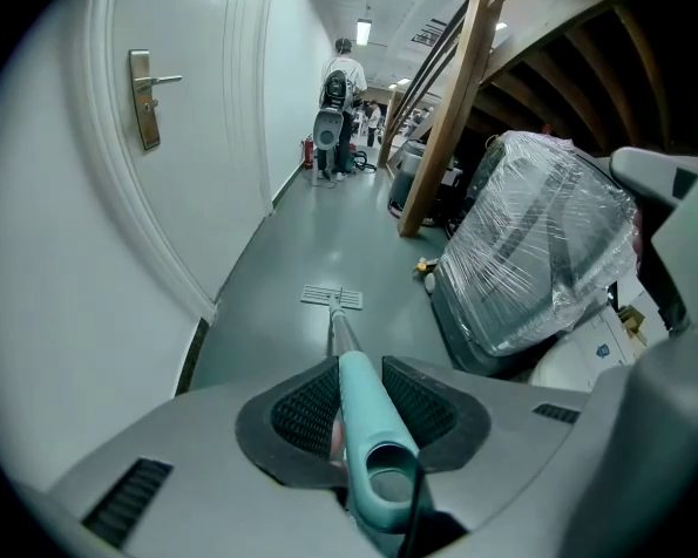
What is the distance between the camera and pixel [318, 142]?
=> 1.98 m
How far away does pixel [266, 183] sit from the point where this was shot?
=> 1.47 m
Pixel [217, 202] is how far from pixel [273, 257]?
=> 0.60 m
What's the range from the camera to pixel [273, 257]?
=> 1.39 m
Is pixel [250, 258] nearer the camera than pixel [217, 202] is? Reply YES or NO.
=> NO
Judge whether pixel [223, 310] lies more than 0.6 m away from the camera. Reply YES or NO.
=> YES
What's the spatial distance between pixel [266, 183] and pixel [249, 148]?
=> 0.42 m
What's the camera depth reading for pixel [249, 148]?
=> 1.06 m
